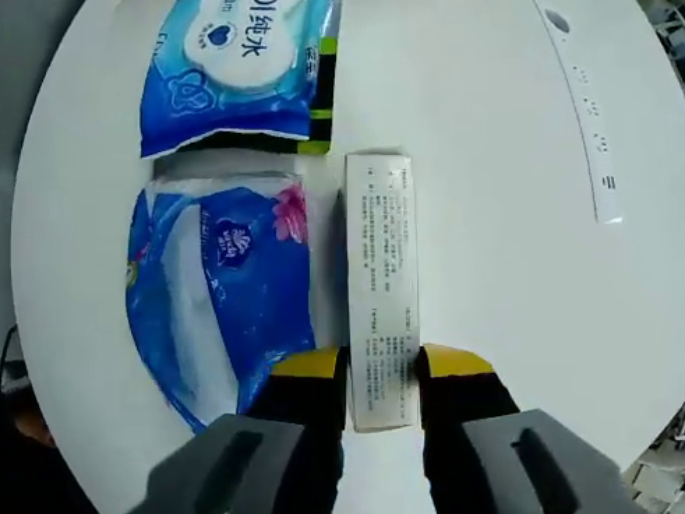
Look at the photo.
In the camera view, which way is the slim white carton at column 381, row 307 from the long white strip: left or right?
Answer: Left.
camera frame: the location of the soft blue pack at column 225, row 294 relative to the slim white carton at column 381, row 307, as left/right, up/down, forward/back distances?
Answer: Left by 6.0 cm; up by 0.5 cm; back by 1.1 cm.
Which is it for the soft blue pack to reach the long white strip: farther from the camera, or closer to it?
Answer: Farther.
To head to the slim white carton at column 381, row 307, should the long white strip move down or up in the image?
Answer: Down.
